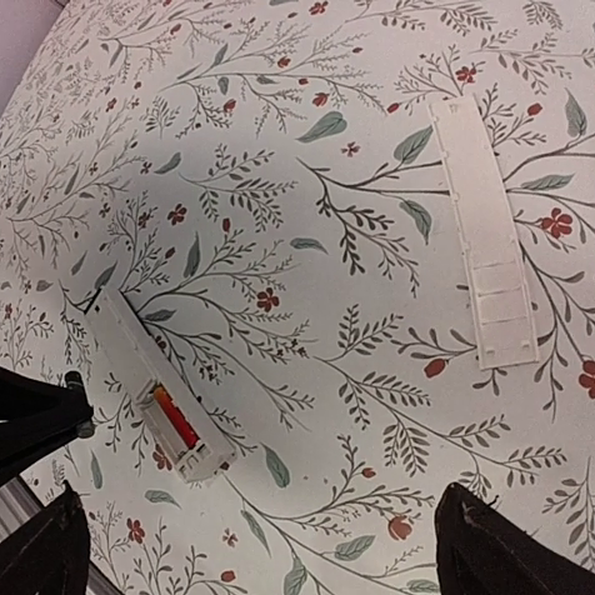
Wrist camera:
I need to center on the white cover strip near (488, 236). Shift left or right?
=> right
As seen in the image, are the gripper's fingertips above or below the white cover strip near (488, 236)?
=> below
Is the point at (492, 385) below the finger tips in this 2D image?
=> no
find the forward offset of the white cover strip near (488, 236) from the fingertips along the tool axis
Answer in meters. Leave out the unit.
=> 0.118
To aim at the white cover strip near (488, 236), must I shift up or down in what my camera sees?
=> up
